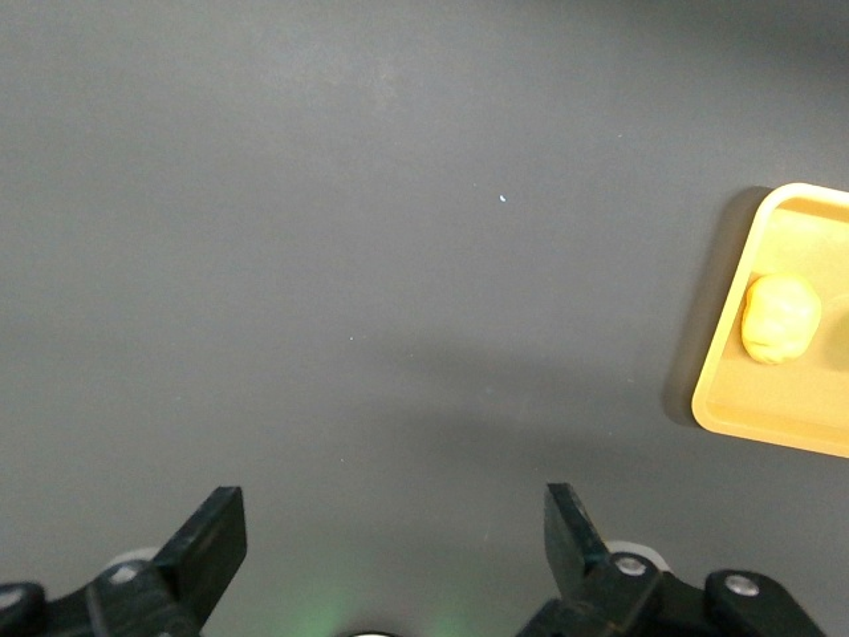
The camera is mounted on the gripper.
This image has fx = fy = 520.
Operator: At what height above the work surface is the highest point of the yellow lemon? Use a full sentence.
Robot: Measured up from the work surface, the highest point of the yellow lemon is at 5.2 cm.
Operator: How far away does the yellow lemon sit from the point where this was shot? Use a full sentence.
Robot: The depth of the yellow lemon is 49.8 cm.
